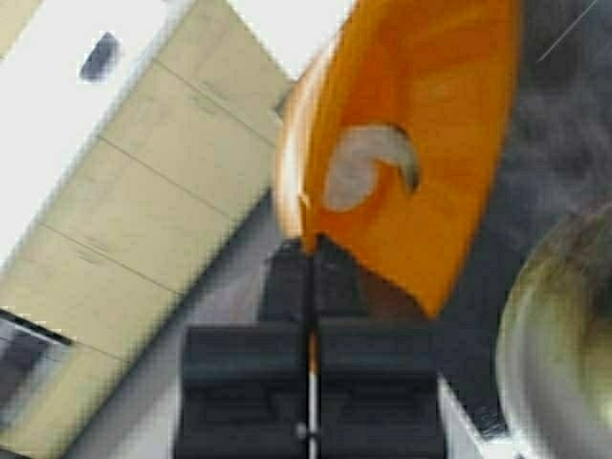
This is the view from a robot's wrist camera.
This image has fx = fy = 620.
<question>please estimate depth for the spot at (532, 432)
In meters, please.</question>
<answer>The camera is 0.324 meters from the spot at (532, 432).</answer>
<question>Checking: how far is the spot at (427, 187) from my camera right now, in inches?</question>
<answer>The camera is 10.6 inches from the spot at (427, 187).</answer>
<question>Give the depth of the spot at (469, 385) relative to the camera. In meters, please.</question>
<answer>Its depth is about 0.390 meters.</answer>
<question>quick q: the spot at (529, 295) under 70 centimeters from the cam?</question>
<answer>yes</answer>
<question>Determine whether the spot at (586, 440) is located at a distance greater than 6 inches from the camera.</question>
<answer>yes</answer>
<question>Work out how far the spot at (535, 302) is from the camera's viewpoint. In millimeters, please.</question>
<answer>Estimated at 360 millimeters.</answer>
